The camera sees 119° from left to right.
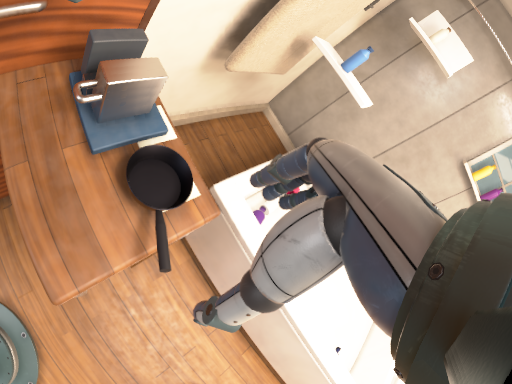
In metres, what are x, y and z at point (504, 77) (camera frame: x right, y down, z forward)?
(1.835, -0.846, 1.014)

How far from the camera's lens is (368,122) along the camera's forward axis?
74.23 inches

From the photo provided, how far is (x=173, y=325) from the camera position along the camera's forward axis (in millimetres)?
1164

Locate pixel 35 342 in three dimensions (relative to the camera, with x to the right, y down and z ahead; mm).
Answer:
(-1029, 702, 668)

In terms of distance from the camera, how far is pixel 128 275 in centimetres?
112.9

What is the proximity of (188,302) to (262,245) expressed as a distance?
1384 millimetres

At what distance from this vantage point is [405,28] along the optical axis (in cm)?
138.3

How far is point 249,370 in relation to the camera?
130.0 cm

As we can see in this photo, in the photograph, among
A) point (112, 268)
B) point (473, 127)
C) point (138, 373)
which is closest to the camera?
point (112, 268)

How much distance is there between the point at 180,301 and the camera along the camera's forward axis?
1251 mm

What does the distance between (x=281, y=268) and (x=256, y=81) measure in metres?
1.939

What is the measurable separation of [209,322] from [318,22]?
4.268 feet

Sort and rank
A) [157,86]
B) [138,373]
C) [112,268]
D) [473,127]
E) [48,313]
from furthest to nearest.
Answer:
[473,127] → [138,373] → [48,313] → [157,86] → [112,268]

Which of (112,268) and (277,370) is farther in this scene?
(277,370)

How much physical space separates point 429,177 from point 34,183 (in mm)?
2299

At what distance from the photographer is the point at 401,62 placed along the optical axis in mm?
1523

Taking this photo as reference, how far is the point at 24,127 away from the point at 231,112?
71.56 inches

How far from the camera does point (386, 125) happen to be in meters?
1.796

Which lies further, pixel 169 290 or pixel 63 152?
pixel 169 290

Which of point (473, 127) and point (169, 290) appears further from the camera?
point (473, 127)

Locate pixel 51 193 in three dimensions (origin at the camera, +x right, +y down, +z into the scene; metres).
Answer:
(-0.389, 0.003, 0.359)

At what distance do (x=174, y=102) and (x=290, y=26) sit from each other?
0.866m

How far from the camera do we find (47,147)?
0.375 m
